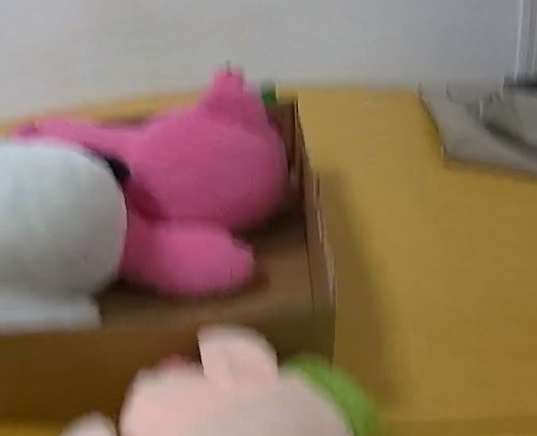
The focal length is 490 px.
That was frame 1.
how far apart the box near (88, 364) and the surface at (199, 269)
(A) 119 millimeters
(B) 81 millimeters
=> A
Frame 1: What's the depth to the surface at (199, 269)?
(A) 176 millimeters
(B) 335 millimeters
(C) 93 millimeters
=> B
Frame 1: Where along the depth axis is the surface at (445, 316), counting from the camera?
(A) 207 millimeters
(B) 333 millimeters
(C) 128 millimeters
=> B
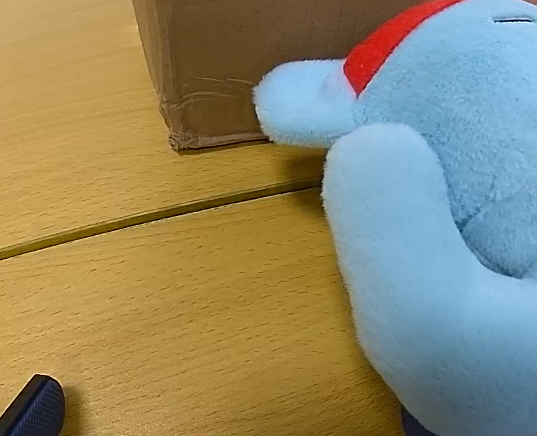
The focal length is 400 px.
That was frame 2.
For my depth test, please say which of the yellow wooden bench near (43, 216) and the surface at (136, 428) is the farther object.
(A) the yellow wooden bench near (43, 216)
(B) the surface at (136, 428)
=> A
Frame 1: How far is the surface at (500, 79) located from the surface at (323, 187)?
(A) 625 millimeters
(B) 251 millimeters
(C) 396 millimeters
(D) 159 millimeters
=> A
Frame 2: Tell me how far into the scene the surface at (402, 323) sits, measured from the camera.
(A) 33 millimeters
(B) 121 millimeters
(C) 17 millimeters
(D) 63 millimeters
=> D
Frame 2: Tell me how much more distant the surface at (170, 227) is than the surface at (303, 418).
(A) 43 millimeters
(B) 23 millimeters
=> A
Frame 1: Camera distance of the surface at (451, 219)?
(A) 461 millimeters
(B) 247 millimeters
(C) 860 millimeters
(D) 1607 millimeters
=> A
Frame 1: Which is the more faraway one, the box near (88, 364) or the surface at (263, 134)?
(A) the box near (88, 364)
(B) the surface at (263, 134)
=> B
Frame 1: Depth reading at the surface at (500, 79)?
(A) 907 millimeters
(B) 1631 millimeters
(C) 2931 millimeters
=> A
